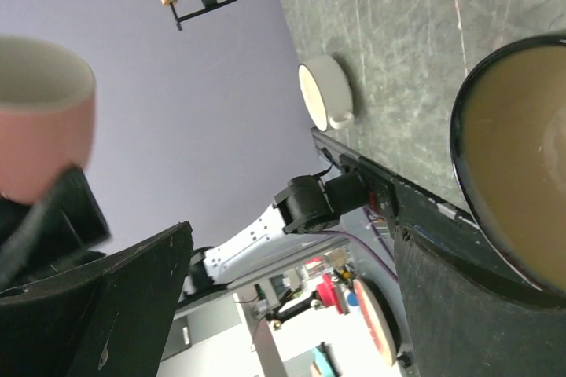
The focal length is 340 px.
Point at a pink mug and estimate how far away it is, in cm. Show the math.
Position in the image: (30, 84)
Edge pixels: (30, 38), (30, 203)
Size in the image = 203 - 38 = 165 px
Real size ≈ 12.0 cm
Distance = focal length * real size / size in the image = 340 * 12.0 / 165 = 24.7 cm
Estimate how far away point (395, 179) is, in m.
0.47
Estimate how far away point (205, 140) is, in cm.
77.7
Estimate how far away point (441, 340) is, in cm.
9.3
